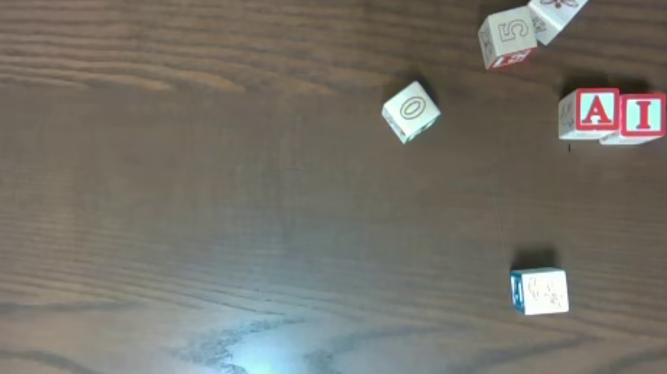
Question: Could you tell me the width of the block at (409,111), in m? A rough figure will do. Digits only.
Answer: 0.03

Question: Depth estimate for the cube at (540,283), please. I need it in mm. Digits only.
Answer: 333

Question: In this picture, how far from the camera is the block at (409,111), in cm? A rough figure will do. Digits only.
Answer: 34

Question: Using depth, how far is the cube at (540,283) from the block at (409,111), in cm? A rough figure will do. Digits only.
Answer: 15

